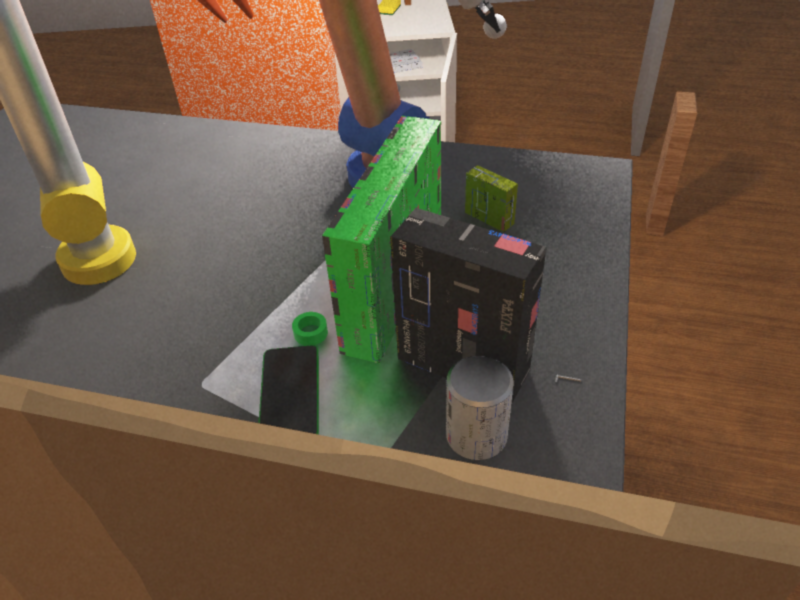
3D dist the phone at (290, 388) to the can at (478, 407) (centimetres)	27
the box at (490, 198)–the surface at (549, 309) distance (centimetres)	22
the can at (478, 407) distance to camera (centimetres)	77
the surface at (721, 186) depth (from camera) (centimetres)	278
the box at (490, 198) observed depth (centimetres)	112
